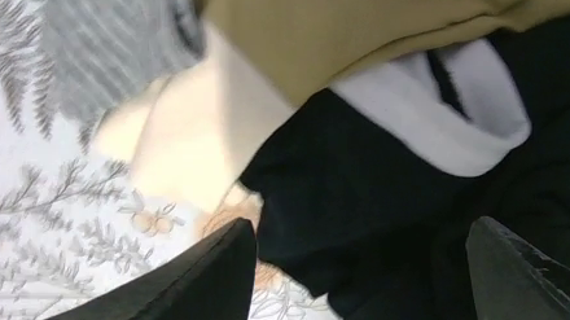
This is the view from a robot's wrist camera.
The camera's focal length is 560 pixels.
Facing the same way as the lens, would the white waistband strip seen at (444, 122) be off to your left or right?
Right
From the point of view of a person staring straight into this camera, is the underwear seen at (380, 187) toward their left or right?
Left
